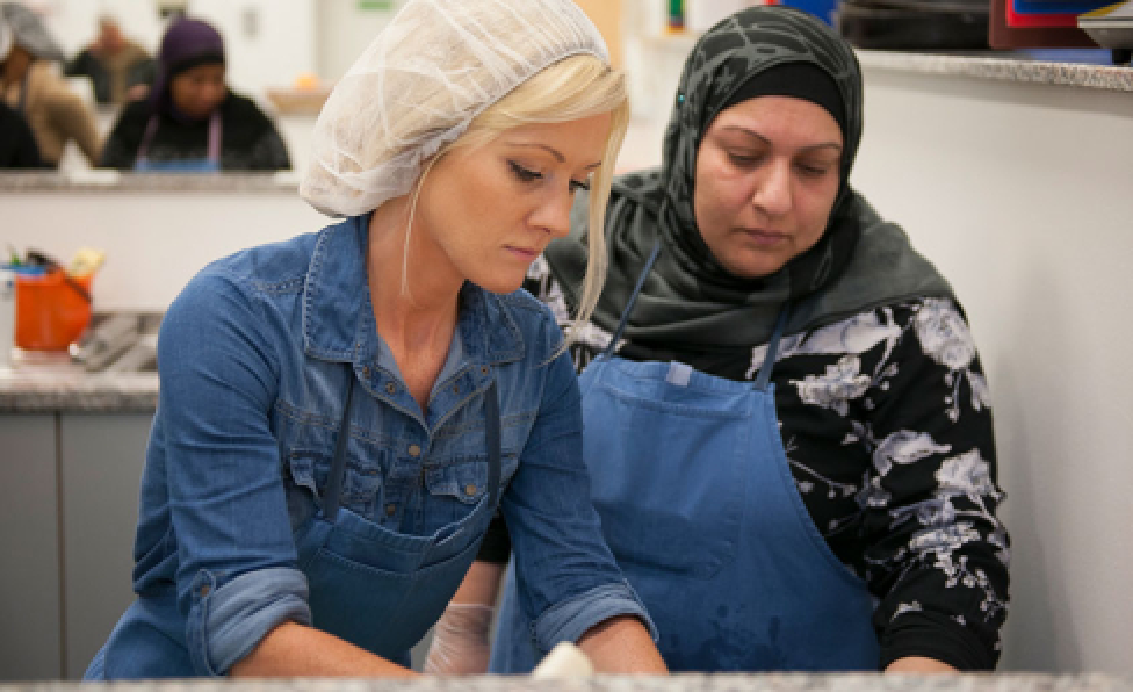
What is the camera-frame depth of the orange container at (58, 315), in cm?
242.0
